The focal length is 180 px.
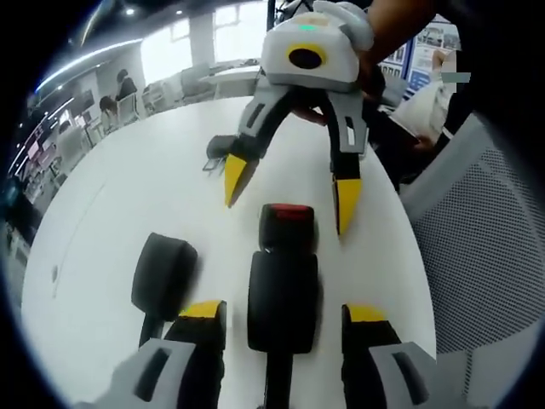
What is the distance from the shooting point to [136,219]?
188mm

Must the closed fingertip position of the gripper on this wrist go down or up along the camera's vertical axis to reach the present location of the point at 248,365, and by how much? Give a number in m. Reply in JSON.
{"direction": "down", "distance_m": 0.054}

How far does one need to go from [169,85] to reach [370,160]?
13.081ft

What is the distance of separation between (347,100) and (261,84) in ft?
0.274

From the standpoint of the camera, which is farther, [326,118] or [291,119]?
[291,119]

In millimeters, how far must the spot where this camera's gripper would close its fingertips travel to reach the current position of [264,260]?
35

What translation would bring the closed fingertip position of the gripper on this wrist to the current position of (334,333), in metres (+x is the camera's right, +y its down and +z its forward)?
(0.040, 0.034, 0.004)

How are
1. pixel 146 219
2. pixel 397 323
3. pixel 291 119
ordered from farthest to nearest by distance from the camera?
pixel 291 119 > pixel 146 219 > pixel 397 323

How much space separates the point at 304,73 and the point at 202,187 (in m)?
0.182

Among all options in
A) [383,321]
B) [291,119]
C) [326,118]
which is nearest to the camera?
[383,321]

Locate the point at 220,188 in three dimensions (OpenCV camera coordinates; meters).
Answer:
(-0.075, -0.039, 0.219)

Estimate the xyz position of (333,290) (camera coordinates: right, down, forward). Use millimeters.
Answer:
(46, 61, 143)

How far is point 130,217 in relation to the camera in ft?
0.624

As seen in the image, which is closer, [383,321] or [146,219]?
[383,321]

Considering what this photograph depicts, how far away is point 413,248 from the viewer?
6.49 inches

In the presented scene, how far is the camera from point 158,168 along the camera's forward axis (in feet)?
0.842

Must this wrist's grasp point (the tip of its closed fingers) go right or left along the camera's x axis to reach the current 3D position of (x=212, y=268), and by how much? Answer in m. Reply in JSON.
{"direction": "left", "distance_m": 0.066}

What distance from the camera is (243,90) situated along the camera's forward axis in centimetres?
159.2

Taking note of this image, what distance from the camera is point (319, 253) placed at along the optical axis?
0.165 metres

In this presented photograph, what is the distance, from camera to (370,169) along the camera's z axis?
0.822ft

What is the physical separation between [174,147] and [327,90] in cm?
30.8

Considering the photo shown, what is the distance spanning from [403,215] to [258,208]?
18.4 centimetres

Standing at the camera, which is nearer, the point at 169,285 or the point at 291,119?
the point at 169,285

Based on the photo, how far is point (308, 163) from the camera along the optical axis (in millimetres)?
252

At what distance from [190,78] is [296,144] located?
10.368 ft

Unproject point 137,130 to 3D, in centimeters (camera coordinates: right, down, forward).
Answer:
(-49.9, -31.1, 42.4)

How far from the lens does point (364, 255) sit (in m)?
0.163
